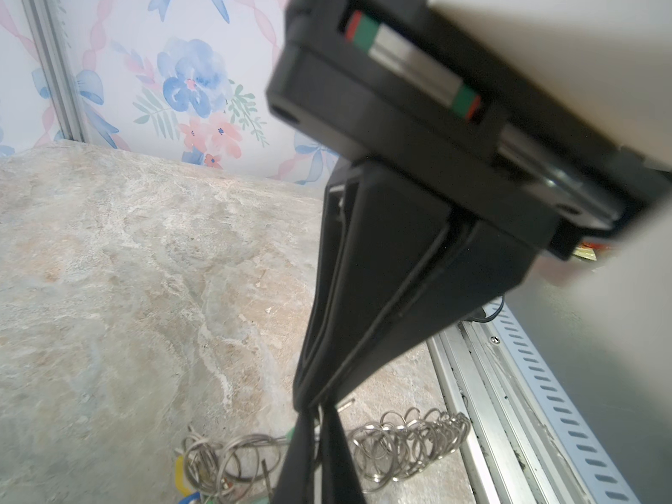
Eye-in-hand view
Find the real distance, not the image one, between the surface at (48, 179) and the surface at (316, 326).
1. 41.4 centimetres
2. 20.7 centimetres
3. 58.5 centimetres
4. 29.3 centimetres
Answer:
3. 58.5 centimetres
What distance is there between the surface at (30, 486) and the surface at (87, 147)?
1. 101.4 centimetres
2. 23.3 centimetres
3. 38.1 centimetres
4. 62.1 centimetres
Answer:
4. 62.1 centimetres
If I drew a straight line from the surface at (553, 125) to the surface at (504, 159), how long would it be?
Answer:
1.0 centimetres
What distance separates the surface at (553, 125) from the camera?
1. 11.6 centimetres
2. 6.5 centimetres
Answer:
2. 6.5 centimetres
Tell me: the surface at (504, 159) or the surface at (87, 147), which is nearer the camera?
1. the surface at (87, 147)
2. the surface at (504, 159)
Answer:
2. the surface at (504, 159)
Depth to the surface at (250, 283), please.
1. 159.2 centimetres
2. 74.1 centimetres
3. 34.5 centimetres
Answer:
3. 34.5 centimetres
